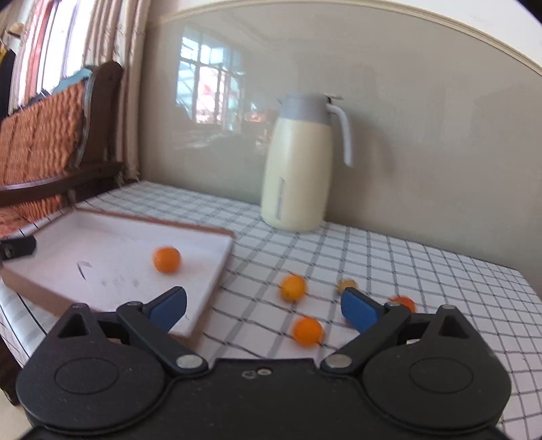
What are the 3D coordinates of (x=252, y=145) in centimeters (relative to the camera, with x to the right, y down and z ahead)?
(-2.9, -21.4, 61.8)

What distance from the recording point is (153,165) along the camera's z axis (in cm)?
75.8

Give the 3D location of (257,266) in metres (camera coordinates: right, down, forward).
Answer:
(-0.010, 0.056, 0.384)

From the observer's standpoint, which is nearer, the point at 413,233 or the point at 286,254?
the point at 286,254

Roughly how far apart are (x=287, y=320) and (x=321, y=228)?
290 mm

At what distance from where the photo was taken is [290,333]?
10.41 inches

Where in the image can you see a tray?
[217,267]

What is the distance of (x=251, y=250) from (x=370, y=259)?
218 mm

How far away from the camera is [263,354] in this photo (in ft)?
0.768

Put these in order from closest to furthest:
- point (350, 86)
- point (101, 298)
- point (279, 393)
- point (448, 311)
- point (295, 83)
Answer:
point (279, 393) → point (448, 311) → point (101, 298) → point (350, 86) → point (295, 83)

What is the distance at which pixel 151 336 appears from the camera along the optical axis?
66mm

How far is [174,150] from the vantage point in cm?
71.1

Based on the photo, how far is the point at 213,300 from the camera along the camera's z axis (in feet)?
0.937

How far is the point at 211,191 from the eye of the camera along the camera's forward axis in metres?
0.707

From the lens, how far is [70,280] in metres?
0.276

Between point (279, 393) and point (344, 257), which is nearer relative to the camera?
point (279, 393)

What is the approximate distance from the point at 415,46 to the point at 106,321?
2.221 feet

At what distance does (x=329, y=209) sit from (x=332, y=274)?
25.3 cm
